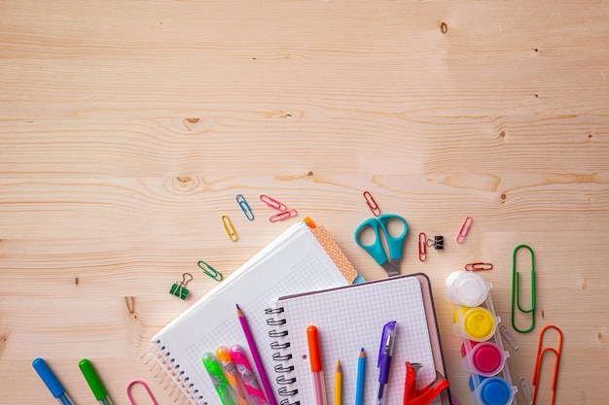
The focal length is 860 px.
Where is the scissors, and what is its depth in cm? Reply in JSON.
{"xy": [377, 244], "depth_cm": 97.3}
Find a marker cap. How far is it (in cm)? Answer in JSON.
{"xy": [92, 379], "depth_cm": 97.8}
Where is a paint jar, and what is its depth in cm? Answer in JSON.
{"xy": [467, 288], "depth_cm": 94.5}
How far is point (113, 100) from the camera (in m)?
0.990
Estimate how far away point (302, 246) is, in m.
0.962
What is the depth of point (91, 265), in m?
0.991
